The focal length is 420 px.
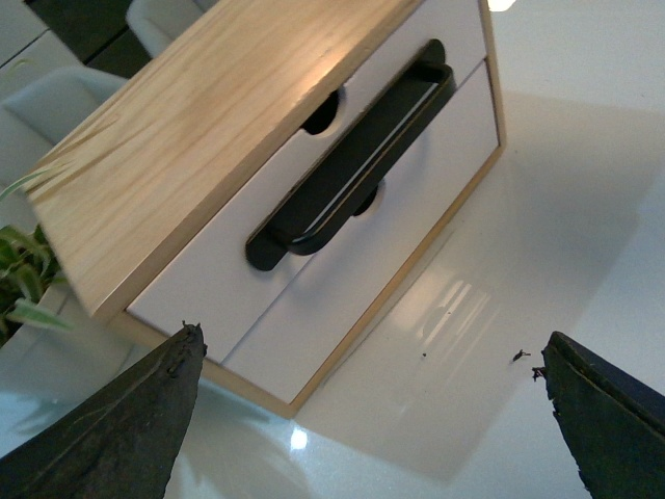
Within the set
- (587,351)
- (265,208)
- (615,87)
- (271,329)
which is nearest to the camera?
(587,351)

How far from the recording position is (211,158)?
0.779 ft

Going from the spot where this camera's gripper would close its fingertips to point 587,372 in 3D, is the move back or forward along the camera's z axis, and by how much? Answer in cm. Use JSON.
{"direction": "back", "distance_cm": 1.8}

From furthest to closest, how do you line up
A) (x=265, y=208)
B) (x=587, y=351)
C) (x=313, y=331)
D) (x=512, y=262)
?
(x=512, y=262) → (x=313, y=331) → (x=265, y=208) → (x=587, y=351)

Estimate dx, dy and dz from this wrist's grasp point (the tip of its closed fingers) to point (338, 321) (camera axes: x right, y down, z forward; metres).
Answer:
(-0.004, 0.033, 0.243)

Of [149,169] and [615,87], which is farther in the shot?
[615,87]

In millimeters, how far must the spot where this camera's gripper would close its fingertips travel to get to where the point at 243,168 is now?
153

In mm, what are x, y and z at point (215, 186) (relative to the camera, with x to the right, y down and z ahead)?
(-61, -36, 219)

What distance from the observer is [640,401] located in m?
0.074

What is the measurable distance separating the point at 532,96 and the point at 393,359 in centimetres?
34.1

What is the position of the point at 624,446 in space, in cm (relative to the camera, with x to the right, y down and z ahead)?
(5.4, 3.5, 7.6)

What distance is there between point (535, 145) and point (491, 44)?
0.136 m

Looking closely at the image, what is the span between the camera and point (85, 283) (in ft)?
0.716

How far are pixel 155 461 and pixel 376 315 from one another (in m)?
0.313

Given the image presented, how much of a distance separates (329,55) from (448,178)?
0.174 metres

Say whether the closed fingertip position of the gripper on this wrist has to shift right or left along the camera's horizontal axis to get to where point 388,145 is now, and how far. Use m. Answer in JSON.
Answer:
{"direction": "right", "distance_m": 0.025}

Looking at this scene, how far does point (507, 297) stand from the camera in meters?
0.345

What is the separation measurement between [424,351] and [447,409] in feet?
0.163

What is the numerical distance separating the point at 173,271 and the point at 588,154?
1.275ft

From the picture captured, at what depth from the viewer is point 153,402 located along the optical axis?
3.00 inches

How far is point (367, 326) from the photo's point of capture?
379 millimetres

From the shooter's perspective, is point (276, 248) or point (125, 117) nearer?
point (276, 248)

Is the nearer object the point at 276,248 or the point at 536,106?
the point at 276,248

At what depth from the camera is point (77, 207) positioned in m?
0.280

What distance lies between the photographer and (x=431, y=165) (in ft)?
1.149

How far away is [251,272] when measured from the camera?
0.254 metres

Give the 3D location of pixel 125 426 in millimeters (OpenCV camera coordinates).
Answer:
(-34, 28, 68)
